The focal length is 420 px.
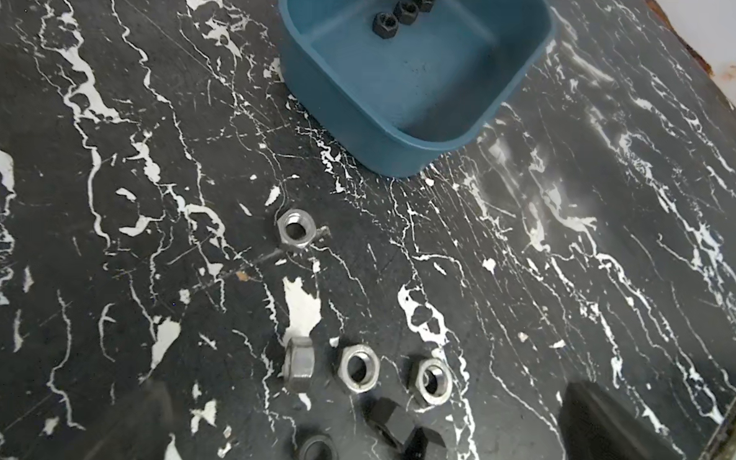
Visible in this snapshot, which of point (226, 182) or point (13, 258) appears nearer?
point (13, 258)

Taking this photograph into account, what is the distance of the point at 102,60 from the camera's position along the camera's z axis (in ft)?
0.873

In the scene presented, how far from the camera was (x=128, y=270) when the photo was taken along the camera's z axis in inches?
9.26

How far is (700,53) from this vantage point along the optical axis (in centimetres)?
56.8

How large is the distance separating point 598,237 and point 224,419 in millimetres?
318

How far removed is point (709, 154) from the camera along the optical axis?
1.547 feet

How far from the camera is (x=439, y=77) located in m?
0.364

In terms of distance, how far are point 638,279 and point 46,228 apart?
16.95 inches

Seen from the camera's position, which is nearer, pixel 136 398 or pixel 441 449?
pixel 136 398

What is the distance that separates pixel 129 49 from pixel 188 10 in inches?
2.21

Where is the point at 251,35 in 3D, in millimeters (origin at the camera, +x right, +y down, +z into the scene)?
(-93, -144, 313)

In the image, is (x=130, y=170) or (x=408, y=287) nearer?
(x=130, y=170)

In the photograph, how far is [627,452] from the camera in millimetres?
79

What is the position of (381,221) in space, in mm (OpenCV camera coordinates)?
(9, -7, 299)

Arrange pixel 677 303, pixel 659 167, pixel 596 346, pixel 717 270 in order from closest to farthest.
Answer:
pixel 596 346
pixel 677 303
pixel 717 270
pixel 659 167

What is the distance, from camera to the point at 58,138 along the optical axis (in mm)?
243

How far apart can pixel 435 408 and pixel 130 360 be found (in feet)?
0.568

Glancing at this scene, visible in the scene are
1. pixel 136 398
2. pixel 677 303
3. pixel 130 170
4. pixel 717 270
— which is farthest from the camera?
pixel 717 270

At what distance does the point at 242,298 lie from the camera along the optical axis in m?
0.251

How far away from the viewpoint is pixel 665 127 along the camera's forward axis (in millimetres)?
462

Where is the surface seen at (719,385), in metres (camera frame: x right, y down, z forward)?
(0.284, 0.114, 0.355)

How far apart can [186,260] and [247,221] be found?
4.1cm

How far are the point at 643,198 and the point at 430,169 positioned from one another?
232mm
